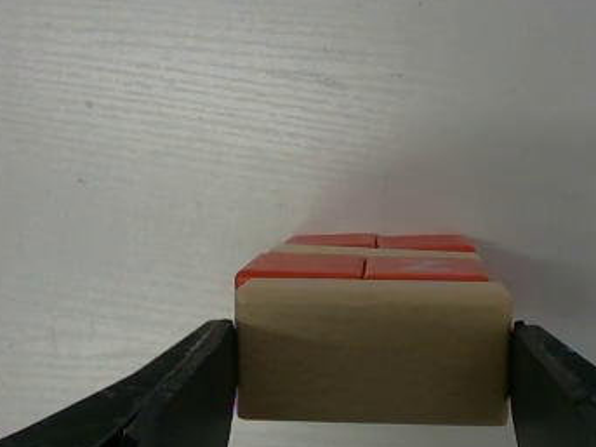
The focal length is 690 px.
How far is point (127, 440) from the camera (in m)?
0.09
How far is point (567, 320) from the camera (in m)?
0.23
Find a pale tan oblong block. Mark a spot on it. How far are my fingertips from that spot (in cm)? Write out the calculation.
Where the fingertips would meet: at (371, 338), depth ~ 14.9 cm
Pale tan oblong block: at (332, 350), depth ~ 14.3 cm
Forward = object depth - fingertip depth = 14.3 - 14.9 = -0.6 cm
Right of the fingertips ~ -0.8 cm
Down from the fingertips ~ 0.2 cm
Total distance = sqrt(forward**2 + right**2 + down**2) = sqrt((-0.6)**2 + (-0.8)**2 + 0.2**2) = 1.0 cm
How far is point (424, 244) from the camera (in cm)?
21.8
